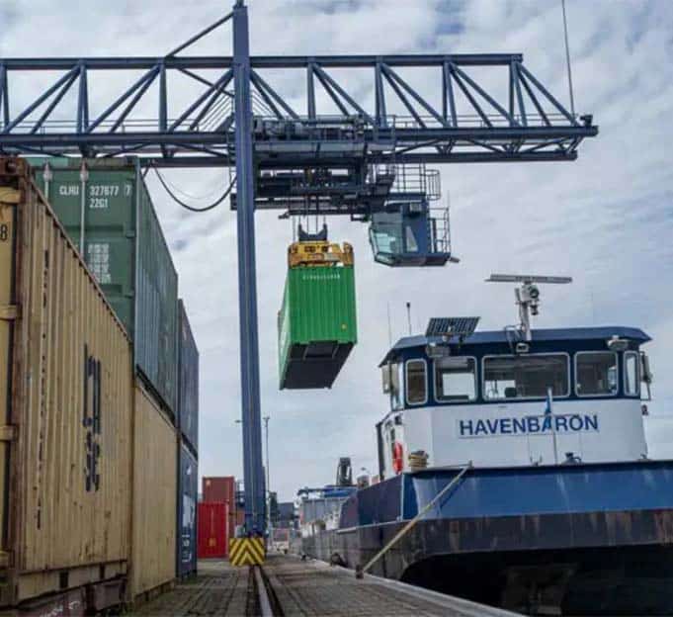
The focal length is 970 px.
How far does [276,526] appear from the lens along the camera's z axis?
60.8 metres

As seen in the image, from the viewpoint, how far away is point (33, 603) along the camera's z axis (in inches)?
253

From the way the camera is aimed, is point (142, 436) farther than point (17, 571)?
Yes

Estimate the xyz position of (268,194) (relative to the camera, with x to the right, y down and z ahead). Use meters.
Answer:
(-1.56, -2.61, 22.20)

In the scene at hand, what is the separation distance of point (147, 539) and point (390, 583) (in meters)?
3.15

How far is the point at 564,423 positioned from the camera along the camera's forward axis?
42.8 feet

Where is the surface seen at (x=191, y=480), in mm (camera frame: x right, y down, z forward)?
(-3065, 3617, 20469)

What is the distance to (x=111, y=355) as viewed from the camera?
9.61m

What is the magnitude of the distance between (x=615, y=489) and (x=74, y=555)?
22.4ft

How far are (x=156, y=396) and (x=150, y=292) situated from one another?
1741 mm

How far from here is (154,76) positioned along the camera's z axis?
21312 millimetres

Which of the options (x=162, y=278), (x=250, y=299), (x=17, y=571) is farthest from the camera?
(x=250, y=299)

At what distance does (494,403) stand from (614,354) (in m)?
1.78

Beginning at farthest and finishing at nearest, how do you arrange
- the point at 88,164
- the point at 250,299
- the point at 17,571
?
the point at 250,299, the point at 88,164, the point at 17,571

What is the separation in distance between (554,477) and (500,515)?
0.88m

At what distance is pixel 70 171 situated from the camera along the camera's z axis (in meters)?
11.9

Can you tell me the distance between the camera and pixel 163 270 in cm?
1527

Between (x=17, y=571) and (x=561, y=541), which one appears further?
(x=561, y=541)

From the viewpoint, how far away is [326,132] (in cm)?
2098

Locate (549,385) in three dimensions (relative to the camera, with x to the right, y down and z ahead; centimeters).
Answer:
(291, 104, 1321)

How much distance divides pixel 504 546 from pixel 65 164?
7031mm

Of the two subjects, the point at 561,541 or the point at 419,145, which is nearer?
the point at 561,541

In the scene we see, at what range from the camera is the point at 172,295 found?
55.7 ft
